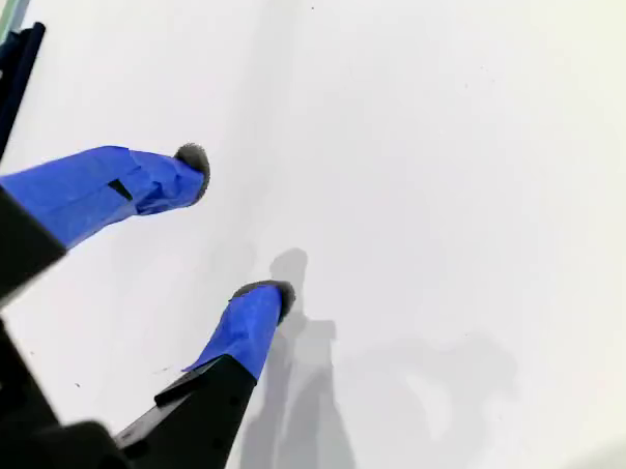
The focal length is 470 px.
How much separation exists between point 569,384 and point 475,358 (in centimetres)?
2.2

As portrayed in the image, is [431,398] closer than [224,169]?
Yes

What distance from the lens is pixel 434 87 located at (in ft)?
0.51

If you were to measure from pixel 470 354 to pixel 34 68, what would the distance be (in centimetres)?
42.1

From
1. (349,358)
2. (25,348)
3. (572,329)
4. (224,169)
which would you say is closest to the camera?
(572,329)

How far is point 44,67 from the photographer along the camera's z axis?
1.252 ft

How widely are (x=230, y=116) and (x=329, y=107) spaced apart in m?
0.06

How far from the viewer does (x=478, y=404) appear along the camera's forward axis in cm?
12.1

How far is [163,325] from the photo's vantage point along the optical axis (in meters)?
0.21

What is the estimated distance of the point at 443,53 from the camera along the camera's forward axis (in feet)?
0.51

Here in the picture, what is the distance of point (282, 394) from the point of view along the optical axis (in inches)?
6.26

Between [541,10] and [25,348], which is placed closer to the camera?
[541,10]

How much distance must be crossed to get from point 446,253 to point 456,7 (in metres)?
0.08

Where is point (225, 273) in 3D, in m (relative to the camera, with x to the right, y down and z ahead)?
(-0.036, 0.016, 0.192)

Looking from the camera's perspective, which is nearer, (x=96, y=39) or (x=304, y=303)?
(x=304, y=303)

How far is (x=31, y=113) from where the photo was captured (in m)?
0.37

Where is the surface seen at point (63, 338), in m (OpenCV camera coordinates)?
(-0.135, 0.056, 0.254)

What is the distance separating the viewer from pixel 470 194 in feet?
0.45

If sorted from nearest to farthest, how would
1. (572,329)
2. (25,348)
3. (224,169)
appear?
(572,329)
(224,169)
(25,348)

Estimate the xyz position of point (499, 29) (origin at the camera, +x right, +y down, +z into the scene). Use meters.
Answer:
(0.057, -0.063, 0.145)

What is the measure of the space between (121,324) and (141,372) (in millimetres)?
30

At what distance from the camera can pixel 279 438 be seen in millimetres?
155

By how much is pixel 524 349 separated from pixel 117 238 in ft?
0.68
